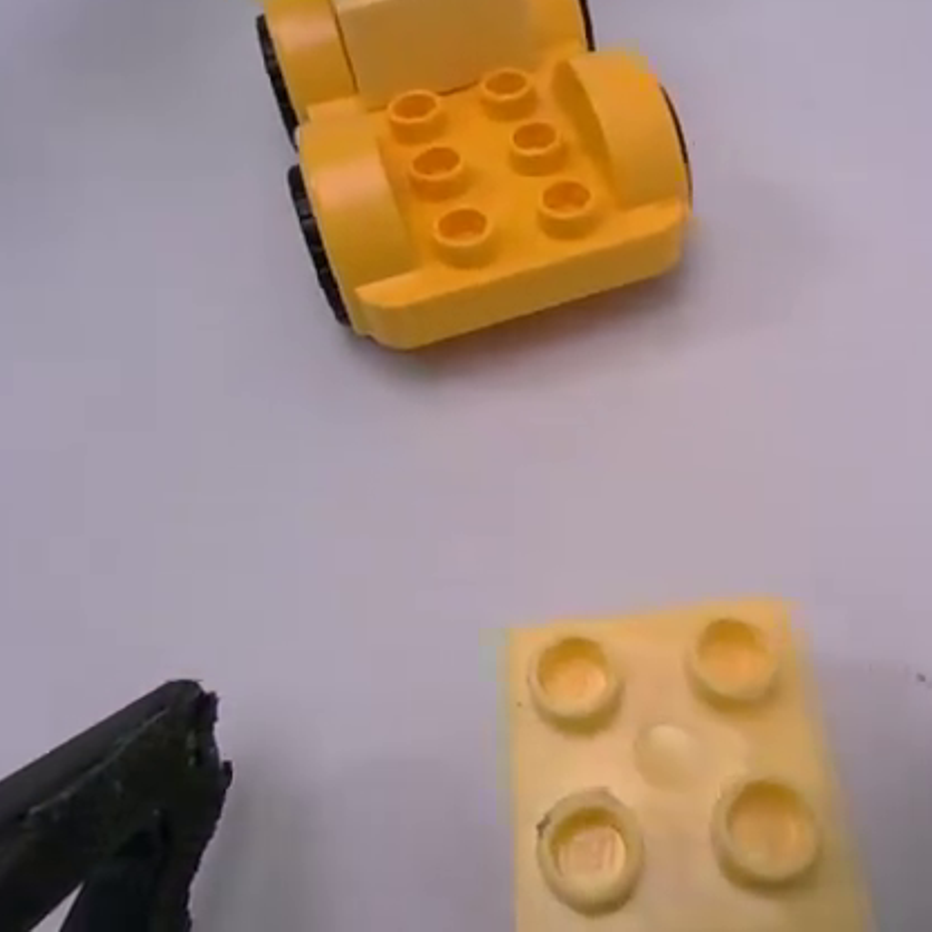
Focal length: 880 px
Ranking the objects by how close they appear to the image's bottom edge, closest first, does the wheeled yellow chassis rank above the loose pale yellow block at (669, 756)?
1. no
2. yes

1.

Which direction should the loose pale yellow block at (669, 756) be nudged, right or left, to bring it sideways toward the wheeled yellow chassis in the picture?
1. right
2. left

2.

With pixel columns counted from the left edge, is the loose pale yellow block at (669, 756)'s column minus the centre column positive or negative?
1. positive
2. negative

1.

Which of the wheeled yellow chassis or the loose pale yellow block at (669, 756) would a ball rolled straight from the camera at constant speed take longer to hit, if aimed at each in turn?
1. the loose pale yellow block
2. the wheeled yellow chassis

2.

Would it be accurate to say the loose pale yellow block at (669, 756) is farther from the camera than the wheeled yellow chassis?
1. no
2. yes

1.

